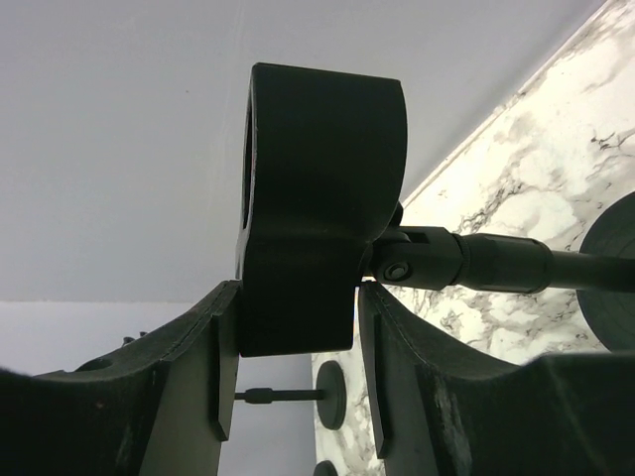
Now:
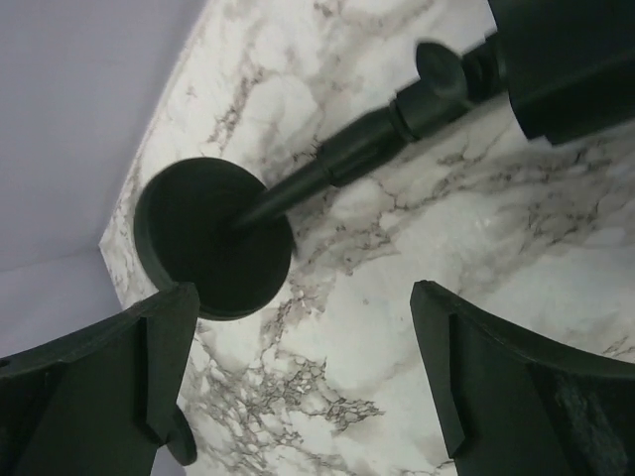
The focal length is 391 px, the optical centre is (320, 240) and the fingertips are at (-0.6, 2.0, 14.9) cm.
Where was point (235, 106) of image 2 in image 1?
[485, 210]
